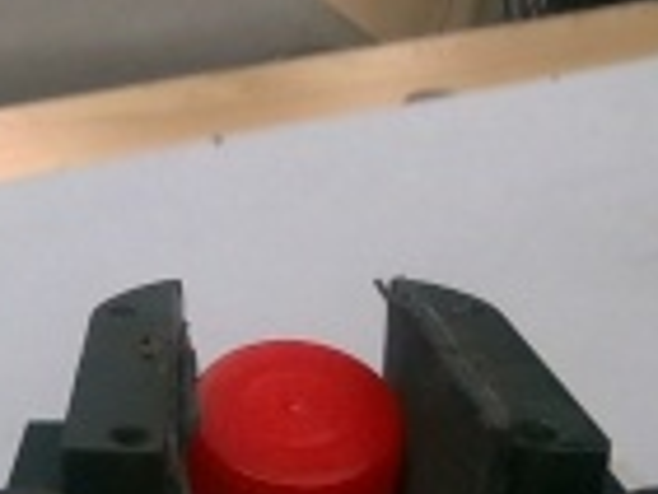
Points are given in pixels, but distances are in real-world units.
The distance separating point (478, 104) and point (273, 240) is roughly 16.7 centimetres.
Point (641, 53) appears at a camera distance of 65.8 centimetres.
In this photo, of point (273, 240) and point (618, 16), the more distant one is point (618, 16).
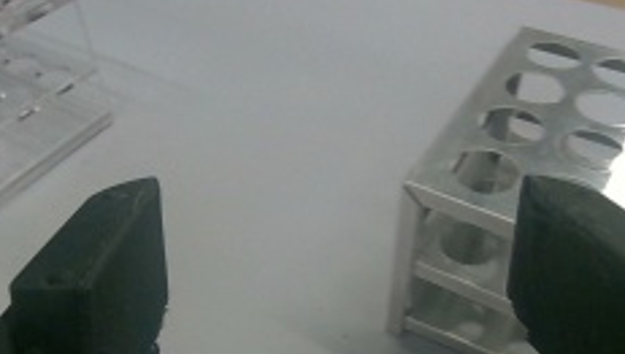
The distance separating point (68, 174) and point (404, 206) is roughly 17.9 centimetres.
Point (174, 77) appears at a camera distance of 33.7 centimetres.
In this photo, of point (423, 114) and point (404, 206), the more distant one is point (423, 114).
